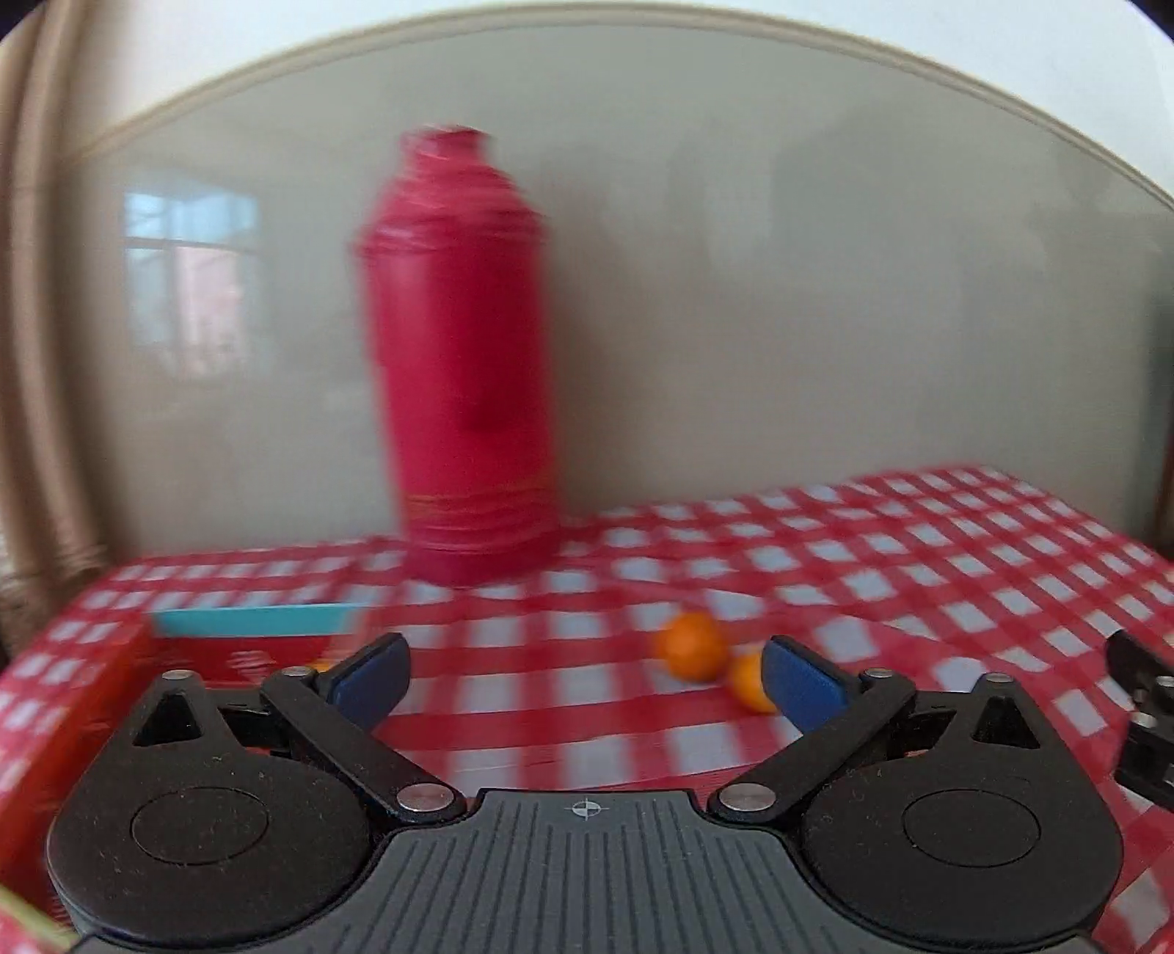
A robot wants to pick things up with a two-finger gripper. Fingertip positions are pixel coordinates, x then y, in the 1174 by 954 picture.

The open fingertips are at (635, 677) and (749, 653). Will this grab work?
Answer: Yes

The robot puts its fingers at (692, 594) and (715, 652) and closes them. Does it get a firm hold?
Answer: No

